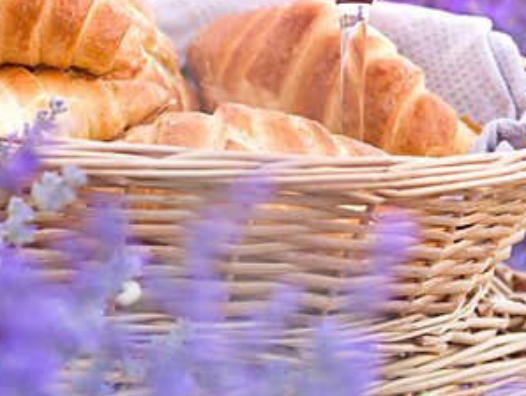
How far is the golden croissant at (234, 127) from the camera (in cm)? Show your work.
Opposite edges: (124, 133), (381, 151)
Real size ≈ 8.9 cm
Apparent size = sqrt((381 - 124)^2 + (151 - 133)^2) = 258 px
Focal length ≈ 3940 px
Depth = focal length * real size / apparent size = 3940 * 8.9 / 258 = 135.9 cm
